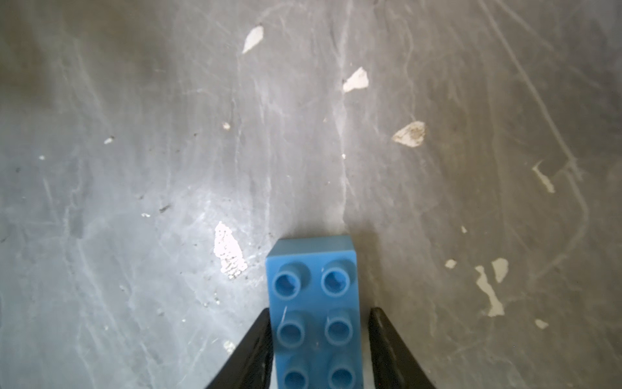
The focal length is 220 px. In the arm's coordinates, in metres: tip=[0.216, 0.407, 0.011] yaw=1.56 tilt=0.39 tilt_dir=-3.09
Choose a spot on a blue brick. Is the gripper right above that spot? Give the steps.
Blue brick: pixel (309, 266)
Going straight down, the gripper lands at: (319, 319)
Offset right in the image ≈ -0.003 m
Offset up in the image ≈ 0.029 m
Image right, in the arm's axes = (cos(yaw), sin(yaw)) = (cos(1.56), sin(1.56)) = (0.011, 1.000)
Image up, in the arm's axes = (-sin(yaw), cos(yaw)) = (-1.000, 0.011)
Move = offset right × image right + offset up × image up = -0.003 × (0.011, 1.000) + 0.029 × (-1.000, 0.011) = (-0.029, -0.003) m
Goal = tip + move = (0.216, 0.407) + (-0.029, -0.003) = (0.187, 0.404) m
Length of the move = √((-0.029)² + (-0.003)²) = 0.029 m
Lined up (within 0.02 m)? 0.029 ≥ 0.02, so no
